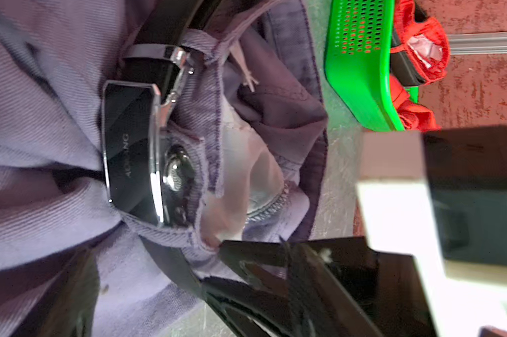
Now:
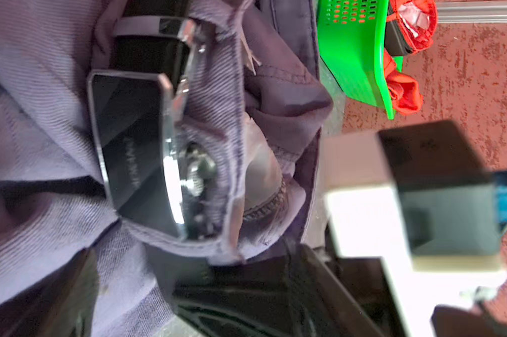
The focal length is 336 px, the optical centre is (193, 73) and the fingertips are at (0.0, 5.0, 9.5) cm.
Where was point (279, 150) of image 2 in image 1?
[281, 159]
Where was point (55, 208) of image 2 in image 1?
[90, 190]
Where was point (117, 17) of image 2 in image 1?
[131, 44]
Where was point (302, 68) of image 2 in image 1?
[299, 87]
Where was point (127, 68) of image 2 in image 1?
[131, 80]
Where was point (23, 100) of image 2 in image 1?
[69, 104]
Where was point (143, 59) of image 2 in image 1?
[143, 75]
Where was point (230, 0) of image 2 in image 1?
[217, 34]
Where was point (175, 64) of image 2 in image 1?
[166, 80]
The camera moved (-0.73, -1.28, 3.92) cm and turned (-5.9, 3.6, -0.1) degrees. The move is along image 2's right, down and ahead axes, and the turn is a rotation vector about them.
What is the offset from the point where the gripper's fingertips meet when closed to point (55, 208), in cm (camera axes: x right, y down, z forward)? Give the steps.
Match in image 1: (90, 190)
Lens distortion: small
With the camera's turn undone = (90, 190) rotated by (5.9, -3.6, 0.1) degrees = (70, 154)
Disparity in y = 154 - 208 = -54 px
Pixels from centre = 154 - 73 = 81 px
Depth = (focal length × move down - pixels from centre × move ahead) / disparity = (336 × (-1.28) - 81 × 3.92) / (-54) = (-430.08 - 317.52) / (-54) = -747.6 / (-54) = 13.8 cm
Right of the camera ≈ -5.8 cm
Down from the camera ≈ 5.3 cm
Offset = (right, down, depth) - fingertips = (-5.8, 5.3, 13.8) - (0.0, 5.0, 9.5) = (-5.8, 0.3, 4.3) cm
Would the fingertips close on that exact spot? no
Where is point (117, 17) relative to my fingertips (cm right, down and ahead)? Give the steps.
Match in image 1: (131, 44)
Lens distortion: small
With the camera's turn undone = (131, 44) rotated by (5.9, -3.6, 0.1) degrees = (108, 8)
Disparity in x = 108 - 117 = -9 px, too small to triangulate
Depth by eye ≈ 14.5 cm
Right of the camera = (x - centre x) × depth / focal length = (117 - 193) × 14.5 / 336 = -3.3 cm
Down from the camera = (y - centre y) × depth / focal length = (17 - 73) × 14.5 / 336 = -2.4 cm
Offset = (right, down, depth) - fingertips = (-3.3, -2.4, 14.5) - (0.0, 5.0, 9.5) = (-3.3, -7.4, 5.0) cm
Would the fingertips close on that exact spot? no
